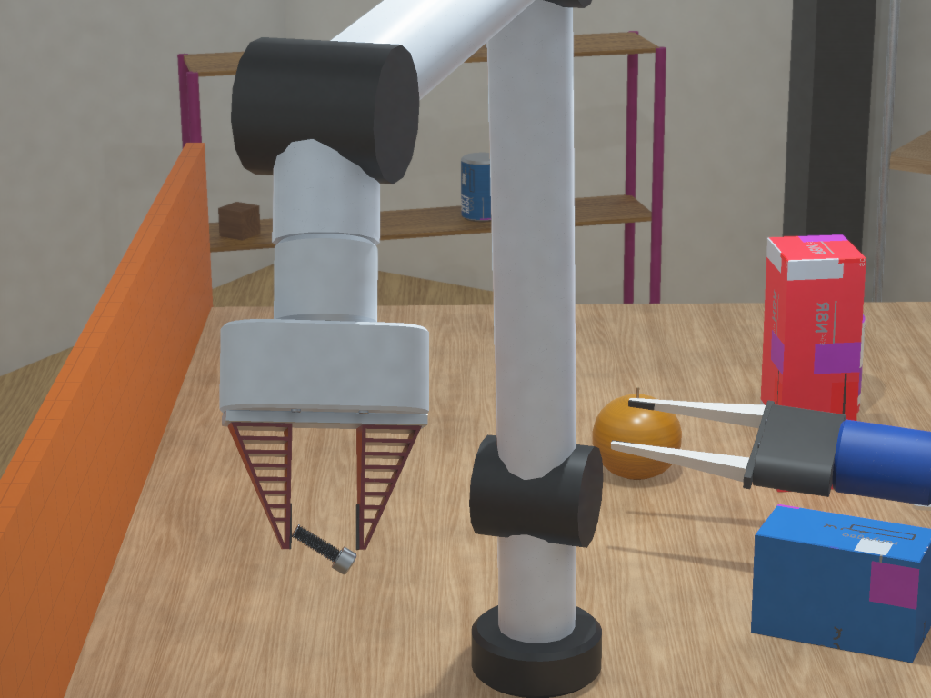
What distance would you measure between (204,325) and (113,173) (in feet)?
9.067

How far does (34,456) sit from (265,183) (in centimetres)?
407.5

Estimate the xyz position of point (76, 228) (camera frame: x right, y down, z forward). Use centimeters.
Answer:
(-91.4, -28.3, 481.5)

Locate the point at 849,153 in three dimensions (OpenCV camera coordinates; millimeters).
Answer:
(821, -419, 4379)

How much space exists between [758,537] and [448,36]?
0.533 m

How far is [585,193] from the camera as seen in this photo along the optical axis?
5026 millimetres

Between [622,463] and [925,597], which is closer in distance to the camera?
[925,597]

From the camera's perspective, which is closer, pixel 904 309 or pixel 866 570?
pixel 866 570

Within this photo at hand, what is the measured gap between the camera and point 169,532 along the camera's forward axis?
1.706 metres

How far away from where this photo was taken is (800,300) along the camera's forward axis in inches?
67.62

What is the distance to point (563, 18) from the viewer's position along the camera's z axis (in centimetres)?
128.1

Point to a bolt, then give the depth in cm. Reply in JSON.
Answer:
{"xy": [322, 547], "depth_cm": 102.6}

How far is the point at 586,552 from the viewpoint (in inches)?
65.43

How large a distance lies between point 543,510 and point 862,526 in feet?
0.877

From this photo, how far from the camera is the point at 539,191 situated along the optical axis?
131.5cm

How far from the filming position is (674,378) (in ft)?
6.719

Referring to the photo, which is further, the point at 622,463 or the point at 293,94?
the point at 622,463

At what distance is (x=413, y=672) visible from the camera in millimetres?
1472
